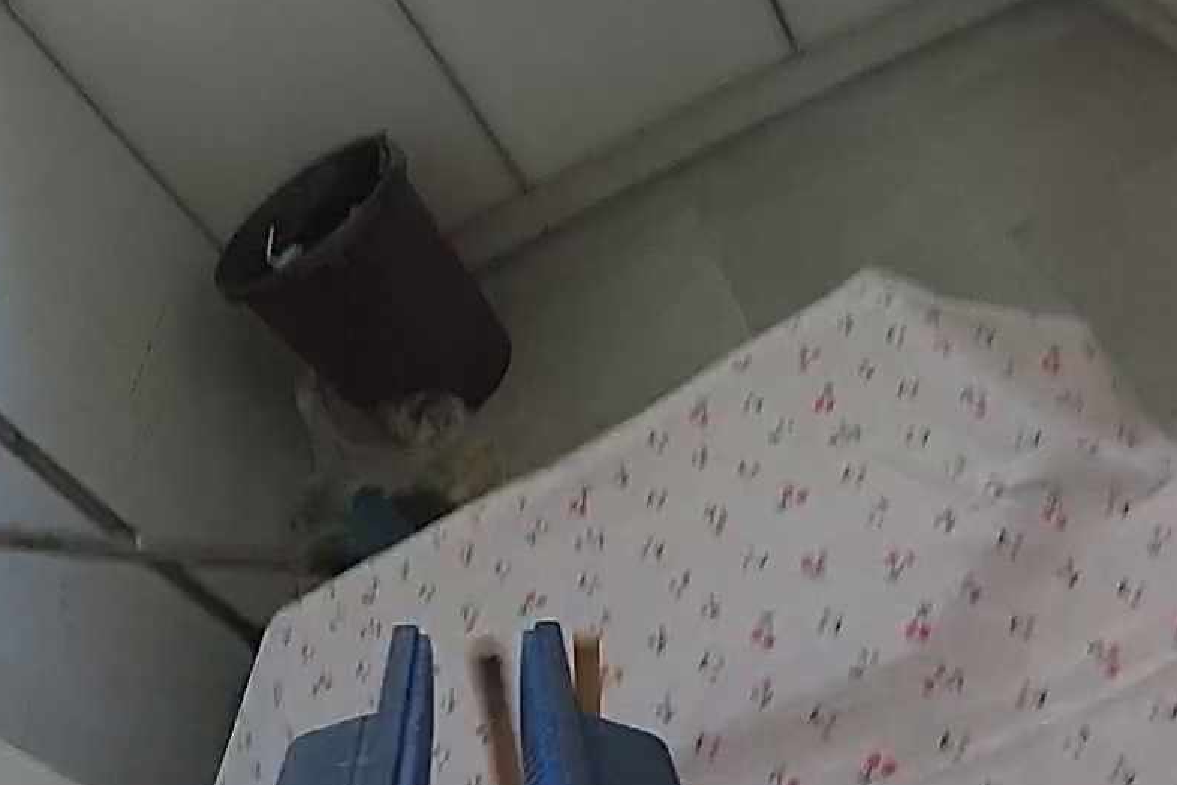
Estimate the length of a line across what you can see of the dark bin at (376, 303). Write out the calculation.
Physical size: about 21.1 cm
Opposite edges: (289, 345), (454, 250)
Size in pixels = sqrt((454 - 289)^2 + (345 - 250)^2) = 190 px
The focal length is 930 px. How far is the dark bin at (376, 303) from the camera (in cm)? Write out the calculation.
Distance = focal length * physical size / size in pixels = 930 * 21.1 / 190 = 103.3 cm
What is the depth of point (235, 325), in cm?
116.8
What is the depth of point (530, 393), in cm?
106.5
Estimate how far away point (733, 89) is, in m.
1.101
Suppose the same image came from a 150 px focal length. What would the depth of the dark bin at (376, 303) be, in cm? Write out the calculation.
Distance = focal length * physical size / size in pixels = 150 * 21.1 / 190 = 16.7 cm
